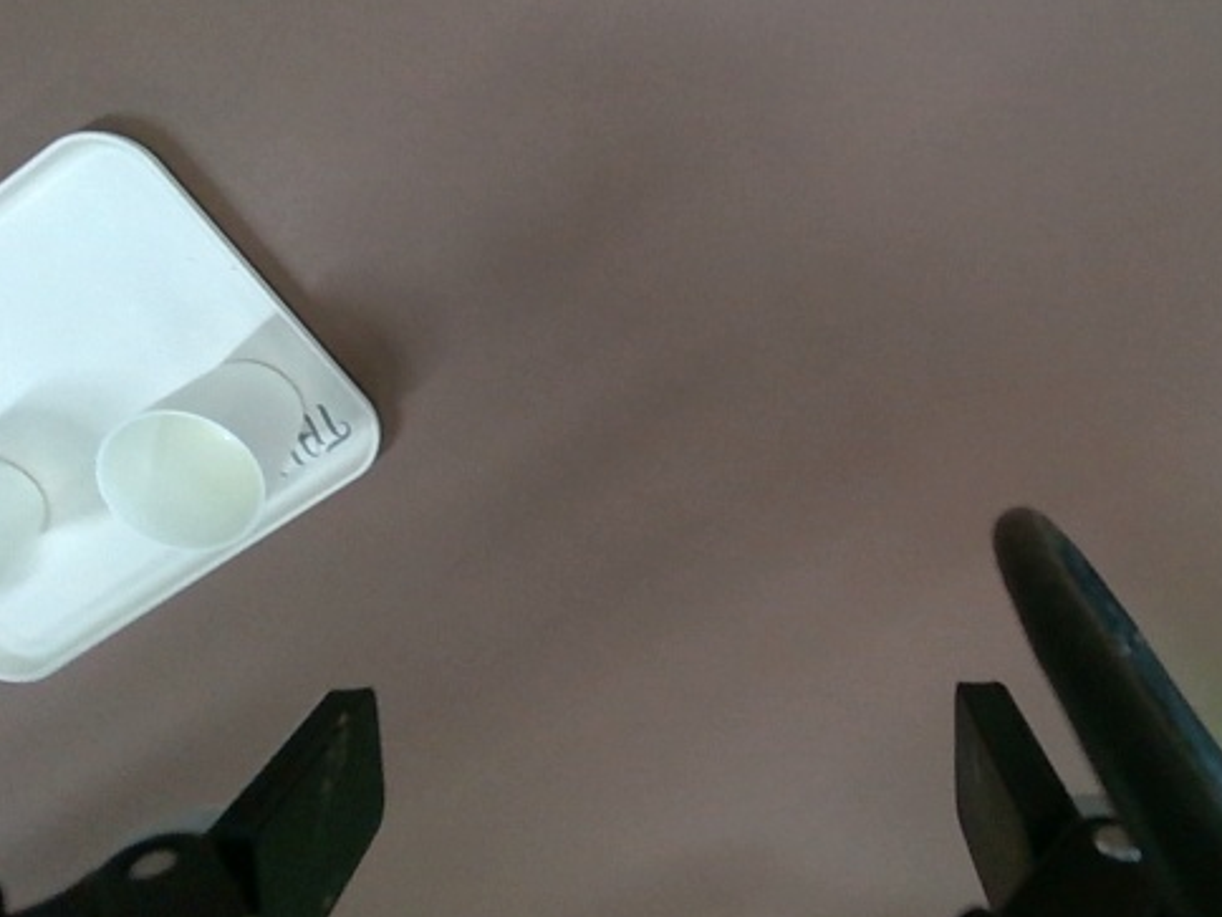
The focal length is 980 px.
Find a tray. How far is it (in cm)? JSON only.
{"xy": [82, 289], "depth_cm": 49.9}
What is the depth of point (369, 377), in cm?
52.6
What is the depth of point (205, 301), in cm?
50.2
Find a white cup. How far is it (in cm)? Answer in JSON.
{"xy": [188, 471], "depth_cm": 46.8}
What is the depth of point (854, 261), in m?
0.51
